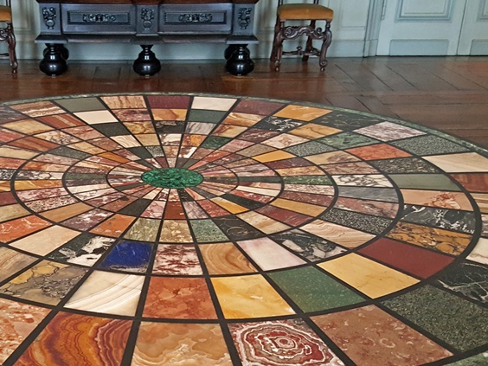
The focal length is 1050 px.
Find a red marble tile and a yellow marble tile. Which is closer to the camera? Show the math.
Red marble tile: at (379, 339), depth ≈ 116.5 cm
Yellow marble tile: at (367, 275), depth ≈ 129.9 cm
Depths: 116.5 < 129.9
Closer to the camera: red marble tile
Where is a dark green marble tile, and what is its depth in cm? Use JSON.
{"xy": [451, 317], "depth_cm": 120.8}
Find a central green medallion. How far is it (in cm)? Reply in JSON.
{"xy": [172, 177], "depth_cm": 164.2}
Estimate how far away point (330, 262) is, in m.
1.329
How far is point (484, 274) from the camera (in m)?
1.308
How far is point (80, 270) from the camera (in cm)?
130.2
